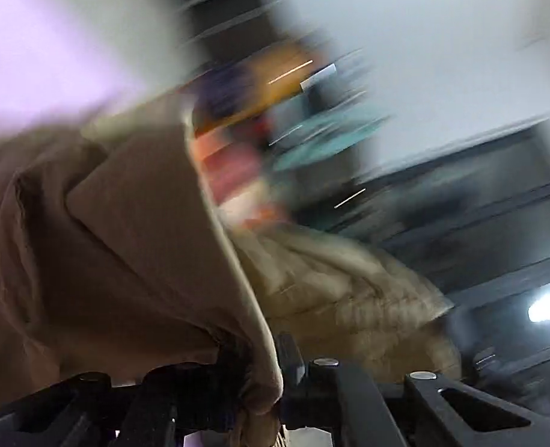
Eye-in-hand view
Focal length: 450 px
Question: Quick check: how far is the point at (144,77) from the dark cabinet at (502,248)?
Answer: approximately 2.80 m

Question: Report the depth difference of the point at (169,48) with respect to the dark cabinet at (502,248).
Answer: approximately -0.96 m

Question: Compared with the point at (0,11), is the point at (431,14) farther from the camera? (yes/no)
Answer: yes

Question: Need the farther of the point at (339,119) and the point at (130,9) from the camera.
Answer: the point at (339,119)

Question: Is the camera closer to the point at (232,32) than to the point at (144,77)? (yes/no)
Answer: no

